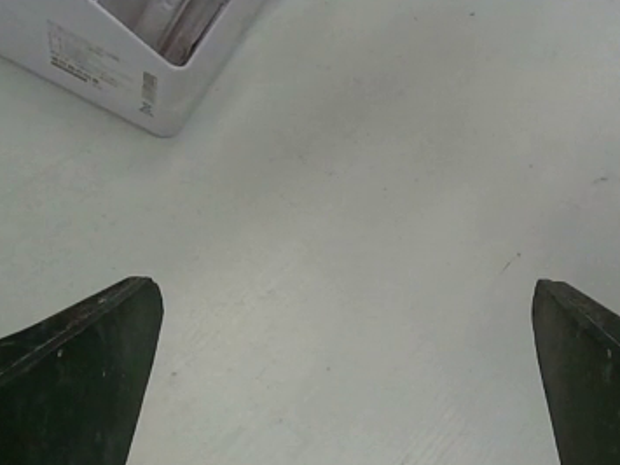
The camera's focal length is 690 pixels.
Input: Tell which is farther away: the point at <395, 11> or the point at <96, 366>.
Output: The point at <395, 11>
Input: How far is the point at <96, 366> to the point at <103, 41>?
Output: 10.4 in
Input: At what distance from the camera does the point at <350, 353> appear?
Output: 15.3 in
